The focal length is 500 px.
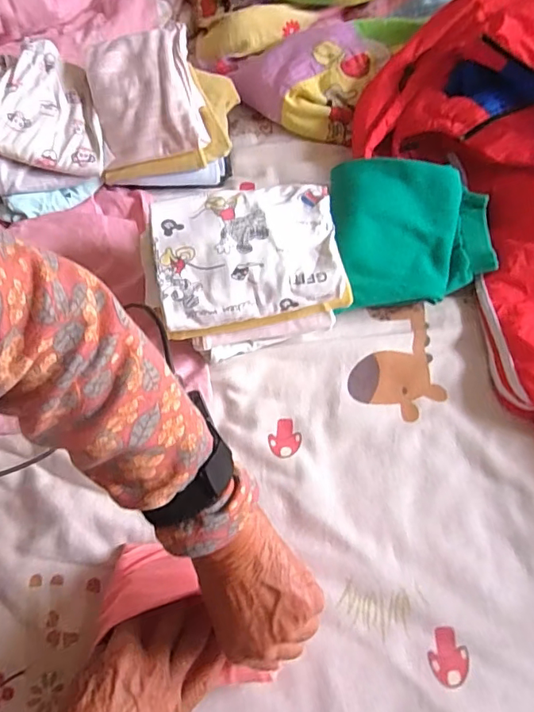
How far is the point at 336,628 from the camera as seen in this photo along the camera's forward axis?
454mm

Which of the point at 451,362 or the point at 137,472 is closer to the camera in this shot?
the point at 137,472

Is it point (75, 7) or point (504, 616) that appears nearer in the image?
point (504, 616)

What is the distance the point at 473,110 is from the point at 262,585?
0.619 m

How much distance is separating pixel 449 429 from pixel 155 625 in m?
0.347

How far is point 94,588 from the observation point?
1.496 feet

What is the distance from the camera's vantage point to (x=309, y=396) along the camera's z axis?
554mm

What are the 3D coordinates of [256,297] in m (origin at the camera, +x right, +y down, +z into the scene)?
(-0.010, -0.056, 0.481)

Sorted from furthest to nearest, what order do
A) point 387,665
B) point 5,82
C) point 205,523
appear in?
point 5,82 > point 387,665 > point 205,523

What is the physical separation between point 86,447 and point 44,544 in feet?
0.879

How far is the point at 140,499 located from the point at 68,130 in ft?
1.660

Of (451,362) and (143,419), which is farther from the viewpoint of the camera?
(451,362)

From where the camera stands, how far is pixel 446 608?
1.516 ft

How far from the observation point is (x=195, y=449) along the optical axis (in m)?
0.292

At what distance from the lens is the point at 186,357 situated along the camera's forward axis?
56.6 centimetres

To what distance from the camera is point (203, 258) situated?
18.71 inches

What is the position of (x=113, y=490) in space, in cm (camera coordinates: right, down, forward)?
(-9.1, 8.0, 29.5)

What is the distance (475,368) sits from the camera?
58.1 centimetres

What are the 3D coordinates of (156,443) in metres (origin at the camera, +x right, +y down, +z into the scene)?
(-0.061, 0.049, 0.276)

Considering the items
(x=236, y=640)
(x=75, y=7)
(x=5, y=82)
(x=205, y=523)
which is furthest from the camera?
(x=75, y=7)

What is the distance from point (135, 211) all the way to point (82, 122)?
123mm

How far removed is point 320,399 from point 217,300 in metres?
0.166

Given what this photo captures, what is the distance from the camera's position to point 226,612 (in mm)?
335
